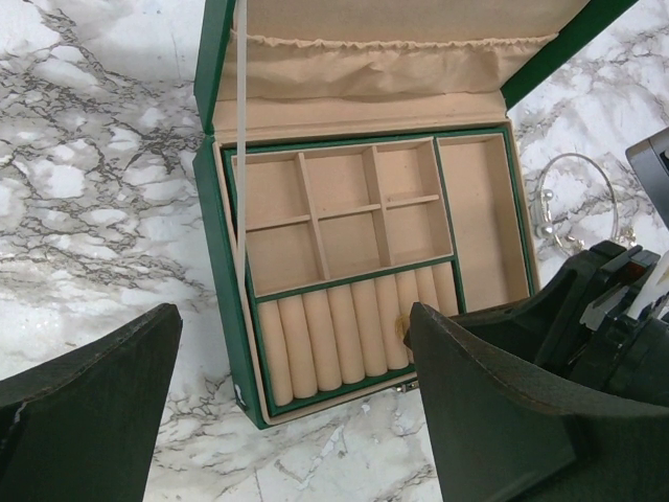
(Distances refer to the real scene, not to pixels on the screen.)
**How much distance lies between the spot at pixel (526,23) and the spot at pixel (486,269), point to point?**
6.6 inches

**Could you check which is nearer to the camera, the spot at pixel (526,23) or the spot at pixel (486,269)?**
The spot at pixel (526,23)

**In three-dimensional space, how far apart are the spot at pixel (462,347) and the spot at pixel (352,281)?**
7.2 inches

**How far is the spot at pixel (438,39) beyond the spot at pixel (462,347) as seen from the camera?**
6.0 inches

